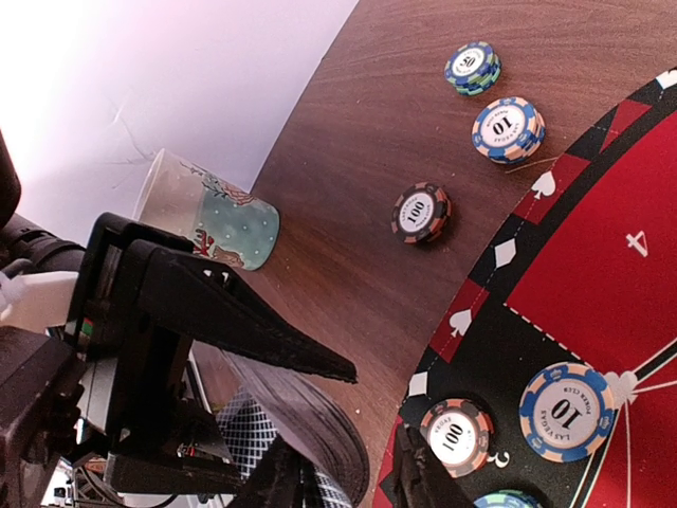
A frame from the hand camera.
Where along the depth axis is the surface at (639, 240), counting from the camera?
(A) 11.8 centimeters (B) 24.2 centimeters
(A) 11.8 centimeters
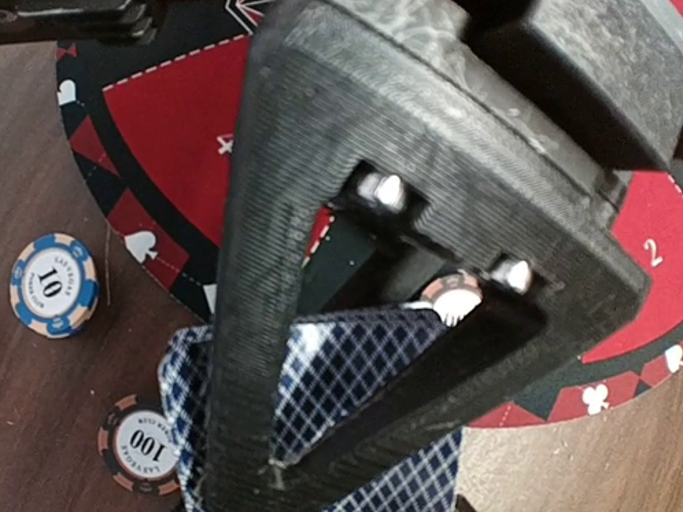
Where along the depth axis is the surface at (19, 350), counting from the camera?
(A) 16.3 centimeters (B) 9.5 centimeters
(A) 16.3 centimeters
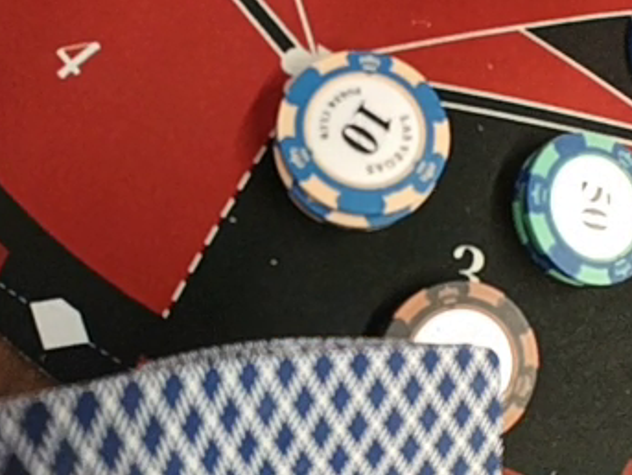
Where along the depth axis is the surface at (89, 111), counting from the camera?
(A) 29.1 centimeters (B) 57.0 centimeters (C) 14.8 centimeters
(C) 14.8 centimeters
